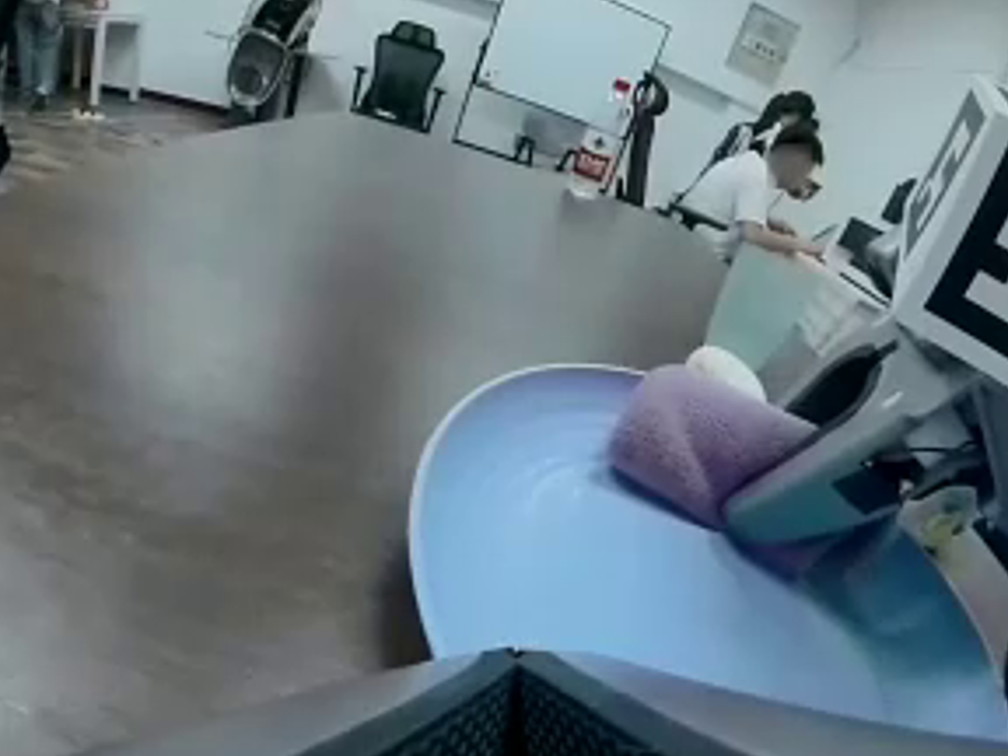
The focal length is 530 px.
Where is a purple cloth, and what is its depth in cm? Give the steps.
Position in the image: (694, 442)
Opposite edges: (675, 510), (735, 391)
Span in pixels = sqrt((735 - 675)**2 + (510 - 391)**2) = 133 px
True span ~ 5.9 cm
Distance = focal length * true span / span in pixels = 530 * 5.9 / 133 = 23.5 cm
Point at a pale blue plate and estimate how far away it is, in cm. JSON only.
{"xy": [530, 547], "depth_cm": 18.7}
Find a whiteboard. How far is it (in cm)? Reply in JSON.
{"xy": [561, 43], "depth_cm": 368.9}
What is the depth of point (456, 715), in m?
0.085
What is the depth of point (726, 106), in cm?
405.4
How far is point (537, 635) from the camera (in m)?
0.158
